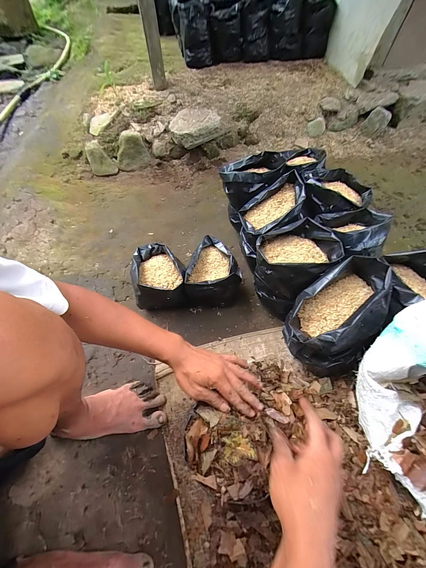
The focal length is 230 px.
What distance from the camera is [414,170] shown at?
873 mm

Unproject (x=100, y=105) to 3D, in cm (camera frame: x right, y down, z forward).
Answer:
(-46.2, -73.3, 95.7)

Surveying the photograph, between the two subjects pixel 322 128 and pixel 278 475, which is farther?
pixel 322 128

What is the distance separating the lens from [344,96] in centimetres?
93.0

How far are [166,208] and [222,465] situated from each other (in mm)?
717

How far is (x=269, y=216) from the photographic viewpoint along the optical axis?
57.2cm

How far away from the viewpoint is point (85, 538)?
0.396 meters

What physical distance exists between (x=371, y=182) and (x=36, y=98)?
4.839 ft

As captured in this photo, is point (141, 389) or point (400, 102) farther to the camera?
point (400, 102)

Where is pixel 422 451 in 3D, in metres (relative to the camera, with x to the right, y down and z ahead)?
(0.276, 0.220, 0.307)

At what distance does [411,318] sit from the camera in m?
0.344

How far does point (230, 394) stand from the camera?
0.378 m

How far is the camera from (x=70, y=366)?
0.217 metres

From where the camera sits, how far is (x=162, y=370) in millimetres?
542

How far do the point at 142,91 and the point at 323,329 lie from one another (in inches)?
42.95

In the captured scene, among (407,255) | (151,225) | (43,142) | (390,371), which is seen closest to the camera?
(390,371)

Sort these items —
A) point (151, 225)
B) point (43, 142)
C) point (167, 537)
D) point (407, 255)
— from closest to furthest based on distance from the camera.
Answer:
point (167, 537), point (407, 255), point (151, 225), point (43, 142)

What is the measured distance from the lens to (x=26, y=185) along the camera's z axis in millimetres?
775

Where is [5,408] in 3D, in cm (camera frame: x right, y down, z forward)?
(-16.0, 9.6, 18.1)

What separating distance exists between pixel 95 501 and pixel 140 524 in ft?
0.300

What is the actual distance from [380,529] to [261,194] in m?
0.649

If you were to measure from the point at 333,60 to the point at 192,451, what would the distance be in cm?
149.0

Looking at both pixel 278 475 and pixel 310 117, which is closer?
pixel 278 475
